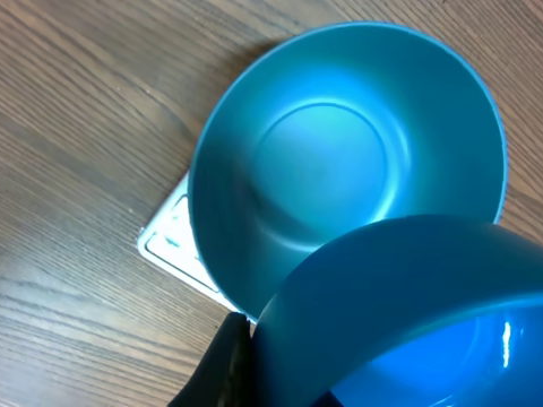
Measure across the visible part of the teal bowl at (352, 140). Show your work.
Real size ≈ 15.6 cm
Edge pixels: (190, 212), (486, 91)
Size in pixels = √((486 − 190)² + (212 − 91)²) = 320 px
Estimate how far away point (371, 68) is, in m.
0.20
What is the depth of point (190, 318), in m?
0.31
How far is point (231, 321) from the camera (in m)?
0.09
